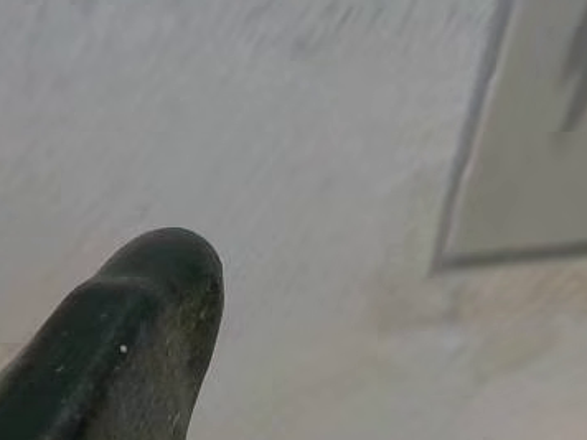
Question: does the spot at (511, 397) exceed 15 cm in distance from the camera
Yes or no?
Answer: yes

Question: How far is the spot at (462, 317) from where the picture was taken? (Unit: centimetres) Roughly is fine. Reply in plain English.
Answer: The distance between the lens and the spot at (462, 317) is 22 cm.

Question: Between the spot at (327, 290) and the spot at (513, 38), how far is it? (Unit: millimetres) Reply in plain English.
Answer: Going straight from the spot at (513, 38) to the spot at (327, 290) covers 87 mm.

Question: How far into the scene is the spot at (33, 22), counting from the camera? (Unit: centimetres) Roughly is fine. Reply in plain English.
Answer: In camera coordinates, the spot at (33, 22) has a depth of 14 cm.

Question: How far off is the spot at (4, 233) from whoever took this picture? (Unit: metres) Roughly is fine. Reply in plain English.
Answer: The z-distance from the camera to the spot at (4, 233) is 0.16 m.

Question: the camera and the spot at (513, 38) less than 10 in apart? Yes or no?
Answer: yes

